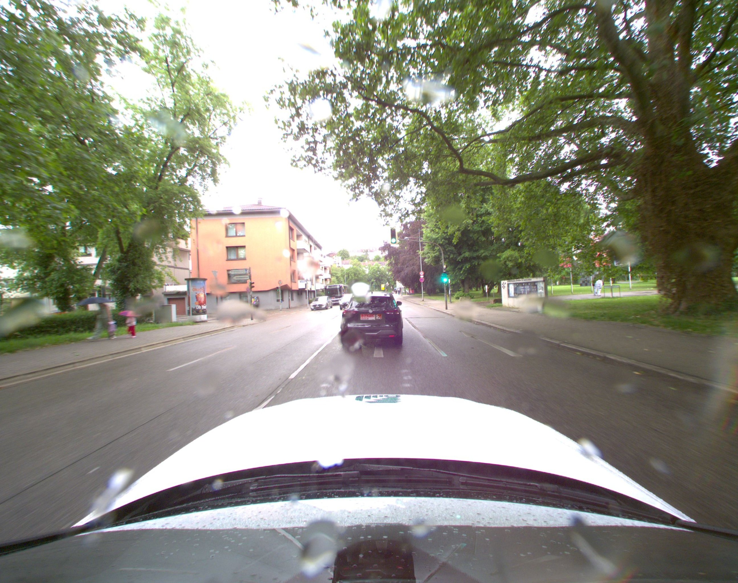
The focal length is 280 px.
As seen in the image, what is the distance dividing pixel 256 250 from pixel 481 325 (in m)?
28.5

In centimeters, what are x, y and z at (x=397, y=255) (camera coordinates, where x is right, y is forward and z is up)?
(527, 6265, 769)

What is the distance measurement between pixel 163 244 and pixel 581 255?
24.7 metres

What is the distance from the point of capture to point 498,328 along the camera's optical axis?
36.9ft

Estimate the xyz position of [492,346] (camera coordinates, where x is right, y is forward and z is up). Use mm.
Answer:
(3280, 7633, -1548)

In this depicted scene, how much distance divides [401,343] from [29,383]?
8.58 metres

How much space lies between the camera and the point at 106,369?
6848 mm

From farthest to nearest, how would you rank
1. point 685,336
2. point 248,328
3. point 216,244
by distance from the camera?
point 216,244 > point 248,328 > point 685,336

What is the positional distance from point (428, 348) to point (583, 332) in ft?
16.0

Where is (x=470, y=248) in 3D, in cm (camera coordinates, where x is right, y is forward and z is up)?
(1126, 3237, 473)

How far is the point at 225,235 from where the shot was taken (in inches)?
1299

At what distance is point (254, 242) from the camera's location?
32988 millimetres

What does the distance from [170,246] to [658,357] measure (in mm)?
19808

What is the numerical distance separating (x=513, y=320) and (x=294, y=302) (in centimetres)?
3059

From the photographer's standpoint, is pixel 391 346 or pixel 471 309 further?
pixel 471 309

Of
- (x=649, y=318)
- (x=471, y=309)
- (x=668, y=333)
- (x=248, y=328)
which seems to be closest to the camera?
(x=668, y=333)

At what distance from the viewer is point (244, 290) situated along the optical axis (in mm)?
32941

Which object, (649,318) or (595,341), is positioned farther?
(649,318)

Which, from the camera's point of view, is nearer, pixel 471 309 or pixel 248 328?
pixel 248 328

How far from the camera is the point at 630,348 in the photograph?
243 inches

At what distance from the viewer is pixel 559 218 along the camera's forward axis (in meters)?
16.4

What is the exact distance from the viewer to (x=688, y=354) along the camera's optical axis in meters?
5.40

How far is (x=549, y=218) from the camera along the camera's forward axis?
623 inches
